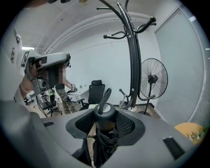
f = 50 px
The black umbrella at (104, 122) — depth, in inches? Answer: 3.3 inches from the camera.
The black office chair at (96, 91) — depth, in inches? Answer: 56.3 inches from the camera.
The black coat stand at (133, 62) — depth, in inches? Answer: 7.4 inches from the camera.
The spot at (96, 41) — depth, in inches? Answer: 51.8 inches from the camera.
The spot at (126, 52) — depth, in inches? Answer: 48.1 inches from the camera.
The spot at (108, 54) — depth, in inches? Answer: 52.6 inches from the camera.
